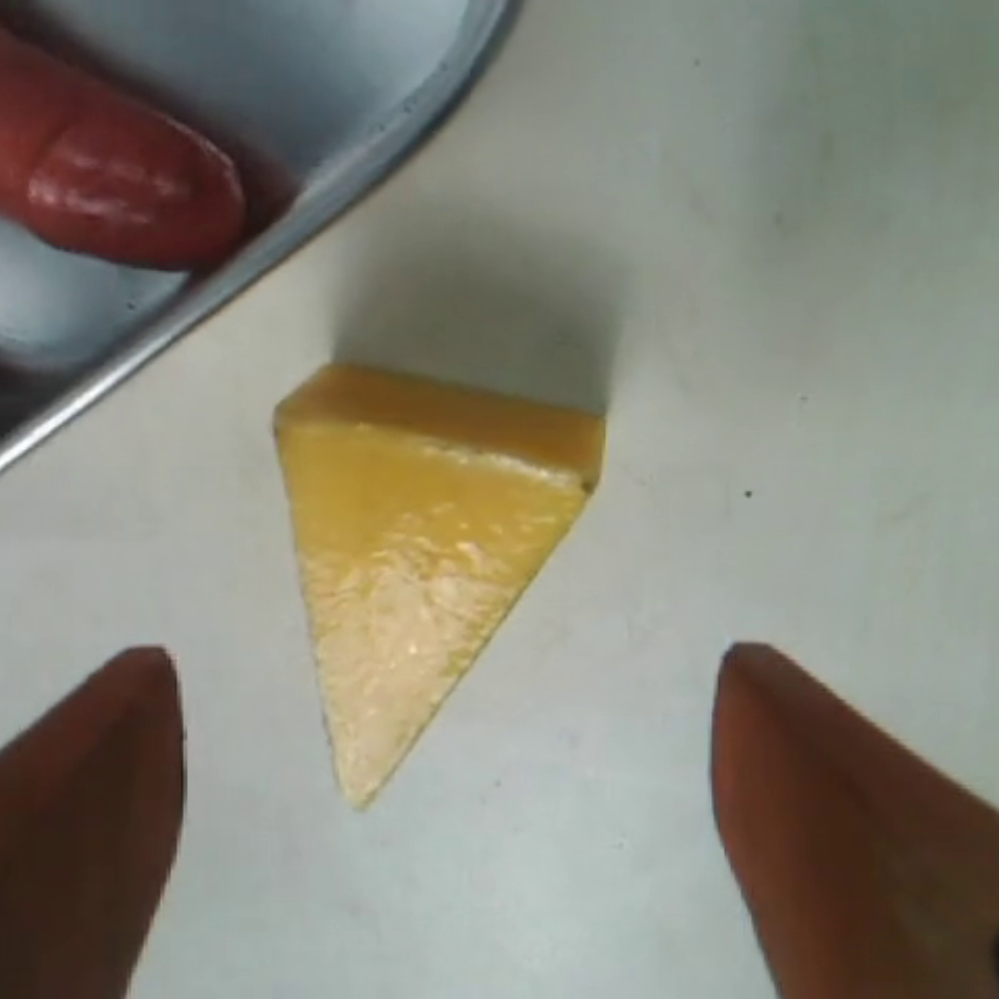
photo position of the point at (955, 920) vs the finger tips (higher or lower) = lower
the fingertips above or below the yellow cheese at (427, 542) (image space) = below
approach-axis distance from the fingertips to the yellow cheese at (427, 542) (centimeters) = 4
